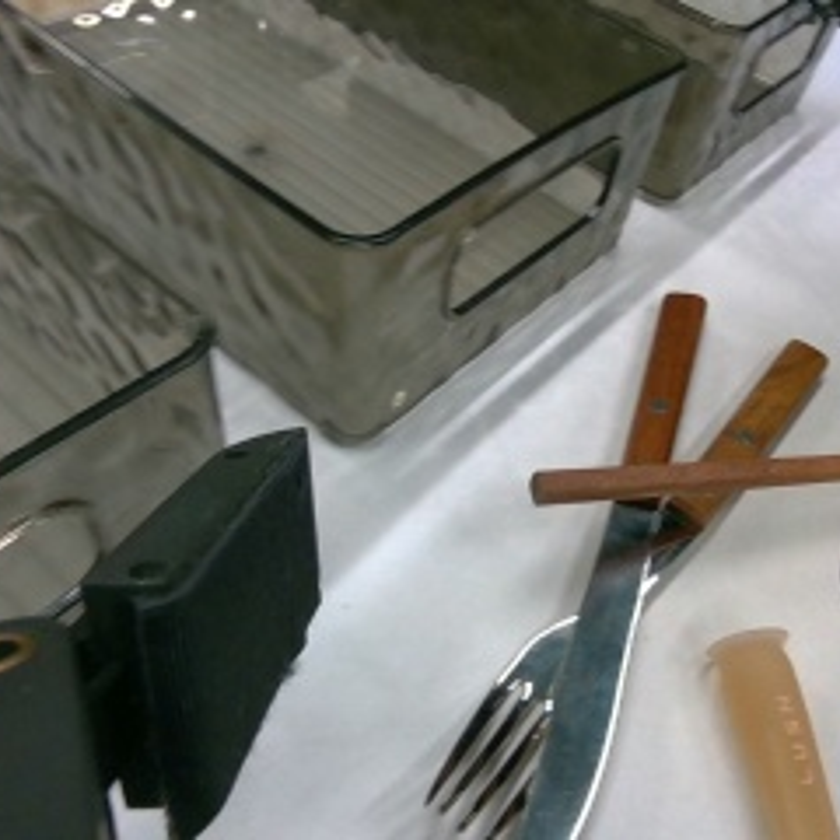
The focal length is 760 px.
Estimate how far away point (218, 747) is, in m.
0.071
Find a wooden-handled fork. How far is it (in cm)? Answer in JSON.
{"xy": [495, 750], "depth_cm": 17.5}
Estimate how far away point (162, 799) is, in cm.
6.8
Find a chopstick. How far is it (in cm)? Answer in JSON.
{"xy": [708, 477], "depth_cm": 20.8}
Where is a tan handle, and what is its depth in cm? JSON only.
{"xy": [775, 736], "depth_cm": 17.5}
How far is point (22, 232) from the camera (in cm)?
17.5
